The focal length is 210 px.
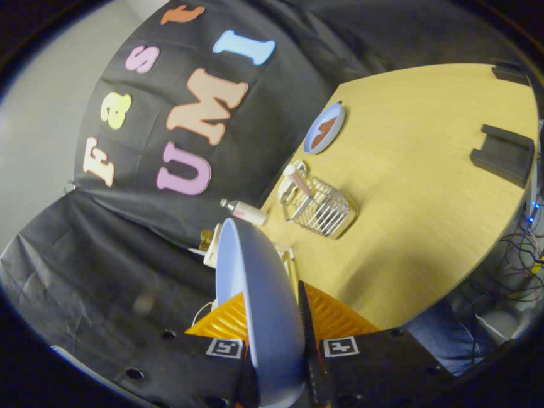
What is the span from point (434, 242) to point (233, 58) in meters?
1.071

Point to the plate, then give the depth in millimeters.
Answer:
[261, 310], 74 millimeters

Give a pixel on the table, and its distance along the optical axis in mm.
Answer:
(430, 177), 219 mm

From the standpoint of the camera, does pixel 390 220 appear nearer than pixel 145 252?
Yes

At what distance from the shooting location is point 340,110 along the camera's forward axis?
1.822ft

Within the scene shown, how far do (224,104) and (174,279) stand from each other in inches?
42.73

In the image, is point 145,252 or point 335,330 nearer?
point 335,330

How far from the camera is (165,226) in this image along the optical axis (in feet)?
3.817

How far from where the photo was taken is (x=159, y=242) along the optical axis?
1.100 m

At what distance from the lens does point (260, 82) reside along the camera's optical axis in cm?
80.3

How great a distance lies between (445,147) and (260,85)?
0.870 metres

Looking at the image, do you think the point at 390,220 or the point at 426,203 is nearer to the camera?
the point at 426,203

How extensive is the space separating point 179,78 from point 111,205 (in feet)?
3.185

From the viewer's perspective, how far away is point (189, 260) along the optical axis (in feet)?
3.706

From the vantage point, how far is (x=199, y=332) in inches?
2.94

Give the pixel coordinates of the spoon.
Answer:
[298,181]

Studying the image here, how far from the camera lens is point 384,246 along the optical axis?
0.819 feet

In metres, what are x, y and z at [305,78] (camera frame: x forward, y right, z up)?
(0.758, 0.139, 0.653)

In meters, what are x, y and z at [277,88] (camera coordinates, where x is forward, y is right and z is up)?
(0.813, 0.013, 0.614)

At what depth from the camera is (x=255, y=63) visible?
2.419 feet
